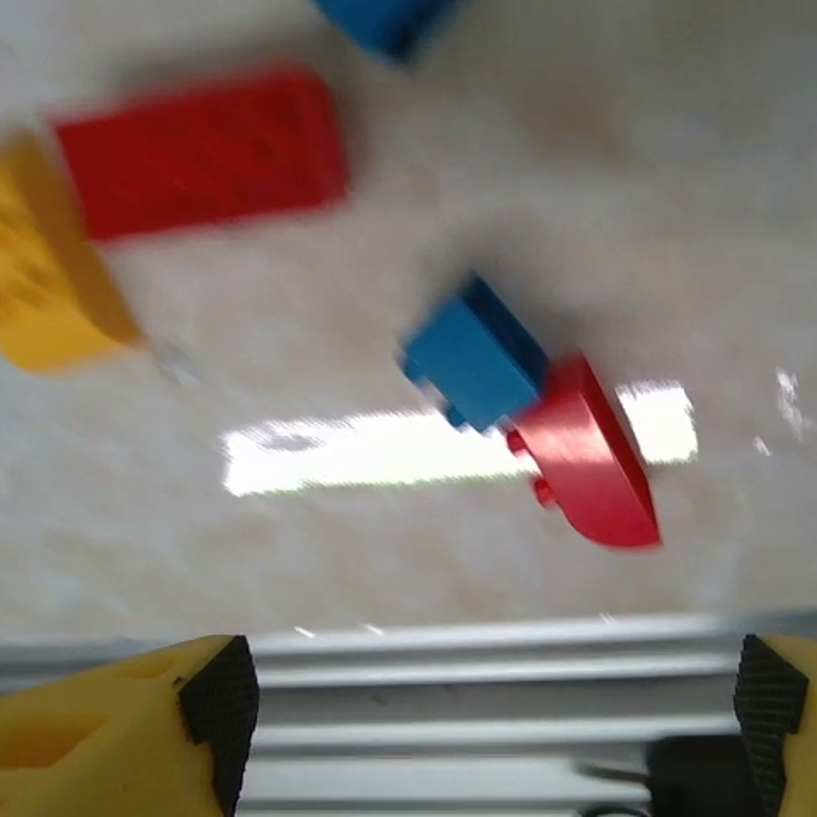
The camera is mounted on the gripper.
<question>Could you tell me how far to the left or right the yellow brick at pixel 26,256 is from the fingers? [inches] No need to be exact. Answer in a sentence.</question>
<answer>Relative to the jaws, the side-to-side position of the yellow brick at pixel 26,256 is 5 inches left.</answer>
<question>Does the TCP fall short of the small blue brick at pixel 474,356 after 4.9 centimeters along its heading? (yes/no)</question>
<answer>yes</answer>
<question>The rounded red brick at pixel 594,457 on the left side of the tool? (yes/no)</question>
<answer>no</answer>
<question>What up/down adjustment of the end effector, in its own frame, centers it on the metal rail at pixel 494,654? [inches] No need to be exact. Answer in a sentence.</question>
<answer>The up/down move of the end effector in its own frame that lines it up with the metal rail at pixel 494,654 is 4 inches down.</answer>
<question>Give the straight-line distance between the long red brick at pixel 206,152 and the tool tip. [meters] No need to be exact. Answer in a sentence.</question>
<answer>The long red brick at pixel 206,152 lies roughly 0.13 meters from the fingertips.</answer>
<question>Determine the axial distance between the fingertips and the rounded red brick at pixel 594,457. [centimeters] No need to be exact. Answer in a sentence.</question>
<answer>The remaining forward travel before the fingers are even with the rounded red brick at pixel 594,457 is 7 centimeters.</answer>
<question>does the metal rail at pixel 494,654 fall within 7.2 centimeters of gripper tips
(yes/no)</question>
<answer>no</answer>
